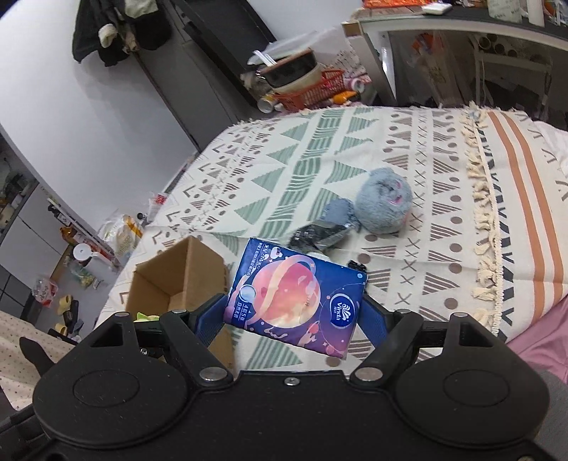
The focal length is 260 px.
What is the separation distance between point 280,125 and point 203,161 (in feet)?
0.78

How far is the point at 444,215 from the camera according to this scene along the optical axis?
0.34 m

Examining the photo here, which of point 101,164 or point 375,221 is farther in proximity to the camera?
point 101,164

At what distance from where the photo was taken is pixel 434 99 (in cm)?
71.9

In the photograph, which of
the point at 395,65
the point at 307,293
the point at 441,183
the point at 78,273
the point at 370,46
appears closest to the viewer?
the point at 307,293

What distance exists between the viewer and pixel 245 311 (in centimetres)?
12.0

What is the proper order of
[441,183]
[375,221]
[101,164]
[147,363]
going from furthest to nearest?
1. [101,164]
2. [441,183]
3. [375,221]
4. [147,363]

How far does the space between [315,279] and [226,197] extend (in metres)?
0.48

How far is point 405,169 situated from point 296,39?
59.1cm

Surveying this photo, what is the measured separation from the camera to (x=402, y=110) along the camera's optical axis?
502mm

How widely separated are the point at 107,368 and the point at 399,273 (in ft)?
1.05

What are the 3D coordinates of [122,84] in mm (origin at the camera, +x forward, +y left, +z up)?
(1150, 1004, 891)

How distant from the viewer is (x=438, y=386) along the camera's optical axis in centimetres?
4.6

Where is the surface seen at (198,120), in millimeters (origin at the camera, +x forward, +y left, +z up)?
(1515, 595, 725)

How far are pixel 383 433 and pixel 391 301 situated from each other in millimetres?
283

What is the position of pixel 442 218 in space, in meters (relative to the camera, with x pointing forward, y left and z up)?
(0.333, -0.215, 0.022)

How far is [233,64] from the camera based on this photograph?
2.298 feet

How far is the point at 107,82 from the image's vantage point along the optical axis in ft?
3.48

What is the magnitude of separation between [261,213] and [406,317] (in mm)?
419

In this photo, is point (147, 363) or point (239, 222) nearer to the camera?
point (147, 363)

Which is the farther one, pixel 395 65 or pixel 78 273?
pixel 78 273

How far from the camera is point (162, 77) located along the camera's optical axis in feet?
4.21

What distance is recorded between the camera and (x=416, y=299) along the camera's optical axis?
280 mm
